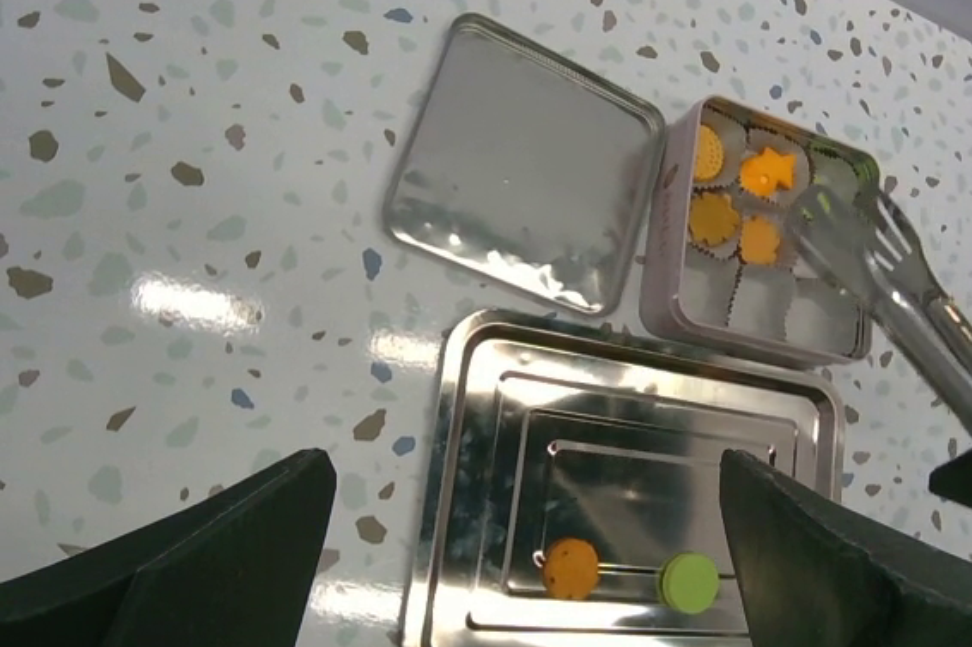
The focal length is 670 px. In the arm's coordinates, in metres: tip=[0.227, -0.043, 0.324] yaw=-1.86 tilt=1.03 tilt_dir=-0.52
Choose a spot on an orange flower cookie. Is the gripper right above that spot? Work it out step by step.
Orange flower cookie: at (571, 570)
Spot straight below the gripper: (372, 453)
Error right in the image ≈ 0.137 m
Error up in the image ≈ -0.082 m
Image right, in the arm's axes = (cos(yaw), sin(yaw)) = (cos(-1.86), sin(-1.86)) = (-0.285, -0.958)
Image up, in the arm's axes = (-sin(yaw), cos(yaw)) = (0.958, -0.285)
Move = error right · image right + error up · image up = 0.137 · (-0.285, -0.958) + (-0.082) · (0.958, -0.285) = (-0.118, -0.108) m
Target = tip + move = (0.227, -0.043) + (-0.118, -0.108) = (0.109, -0.151) m
Distance to move = √((-0.118)² + (-0.108)²) = 0.160 m
Lined up (within 0.02 m)? 0.160 ≥ 0.02, so no
